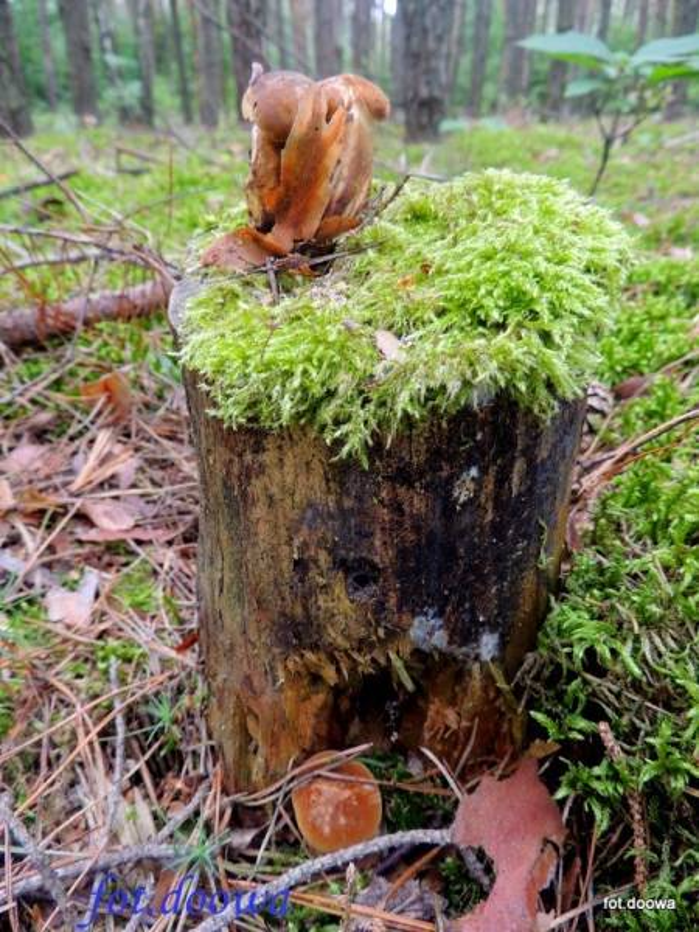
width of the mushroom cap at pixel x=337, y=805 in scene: 1.6 in
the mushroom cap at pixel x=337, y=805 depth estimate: 15.1 in
